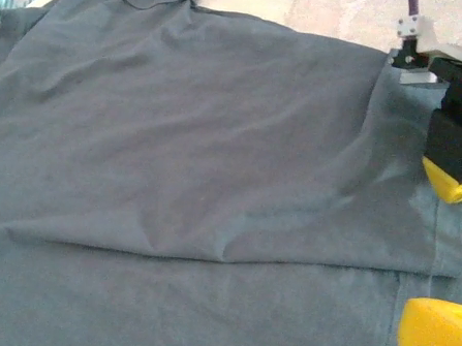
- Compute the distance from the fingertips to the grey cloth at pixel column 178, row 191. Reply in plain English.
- Measured at the fingertips, my distance to the grey cloth at pixel column 178, row 191 is 276 millimetres.
